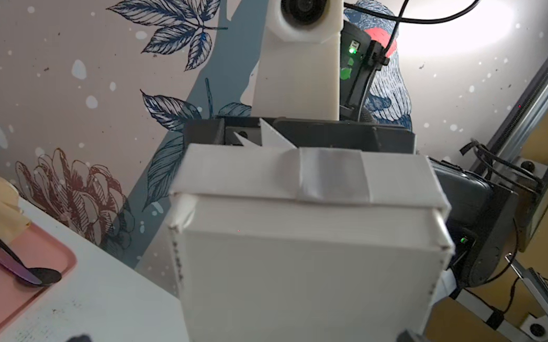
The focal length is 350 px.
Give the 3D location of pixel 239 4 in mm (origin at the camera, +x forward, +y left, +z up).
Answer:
(656, 68, 300)

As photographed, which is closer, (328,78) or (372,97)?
(328,78)

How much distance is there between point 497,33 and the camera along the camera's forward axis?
0.74m

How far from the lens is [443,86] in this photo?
74.8 centimetres

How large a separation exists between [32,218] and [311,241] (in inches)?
25.41

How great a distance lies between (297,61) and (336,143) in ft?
0.14

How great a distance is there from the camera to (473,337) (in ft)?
3.09

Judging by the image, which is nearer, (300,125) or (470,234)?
(300,125)

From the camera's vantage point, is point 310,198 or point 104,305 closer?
point 310,198

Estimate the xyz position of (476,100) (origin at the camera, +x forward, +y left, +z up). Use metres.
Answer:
(0.767, -0.414, 0.140)

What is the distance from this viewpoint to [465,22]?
0.73 meters

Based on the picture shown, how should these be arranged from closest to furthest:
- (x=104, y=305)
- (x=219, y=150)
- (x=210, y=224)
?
(x=210, y=224)
(x=219, y=150)
(x=104, y=305)

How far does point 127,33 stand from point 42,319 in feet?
1.55

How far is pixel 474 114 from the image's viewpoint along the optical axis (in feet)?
2.54

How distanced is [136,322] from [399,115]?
0.61 meters

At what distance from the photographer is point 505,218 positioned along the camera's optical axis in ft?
1.44

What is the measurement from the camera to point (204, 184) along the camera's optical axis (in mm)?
99

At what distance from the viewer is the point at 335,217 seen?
3.72 inches

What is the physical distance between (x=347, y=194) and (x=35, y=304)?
0.50 meters

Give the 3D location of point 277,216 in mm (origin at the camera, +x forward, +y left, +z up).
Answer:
(94, 0, -11)

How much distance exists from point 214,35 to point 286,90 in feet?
1.74

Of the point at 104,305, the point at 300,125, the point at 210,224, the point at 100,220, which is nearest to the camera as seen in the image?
the point at 210,224

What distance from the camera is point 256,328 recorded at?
0.353 feet
